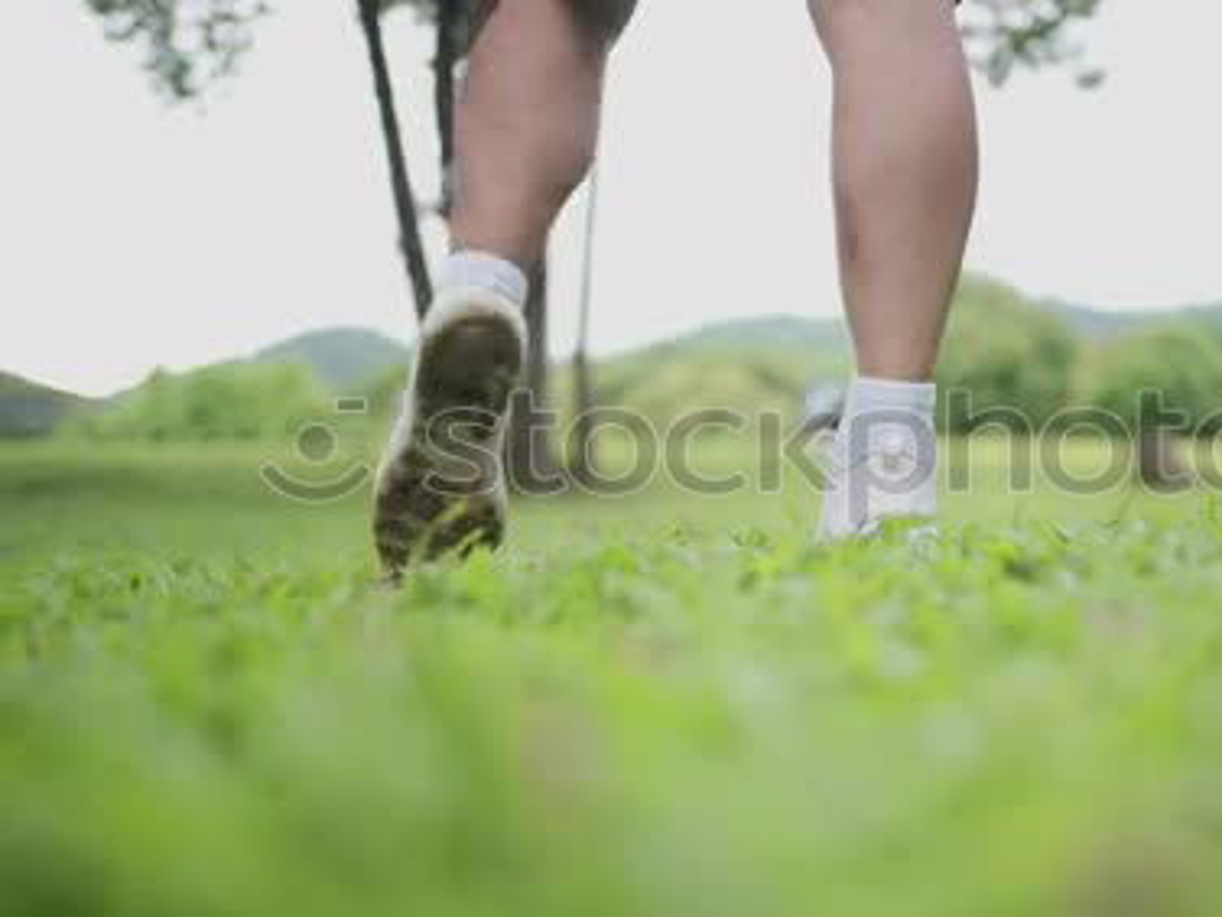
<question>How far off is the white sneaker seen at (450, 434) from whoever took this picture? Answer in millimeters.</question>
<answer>The depth is 1339 millimeters.</answer>
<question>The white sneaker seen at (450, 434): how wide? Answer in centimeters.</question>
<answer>I'd put it at 8.3 centimeters.</answer>
